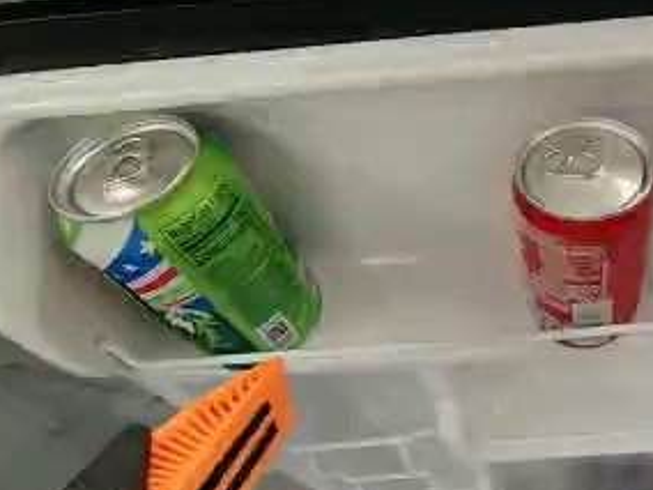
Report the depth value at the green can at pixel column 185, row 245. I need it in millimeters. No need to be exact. 229
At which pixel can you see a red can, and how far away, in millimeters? column 585, row 231, 180 millimeters
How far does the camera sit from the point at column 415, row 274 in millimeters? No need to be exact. 300
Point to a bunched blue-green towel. Not visible.
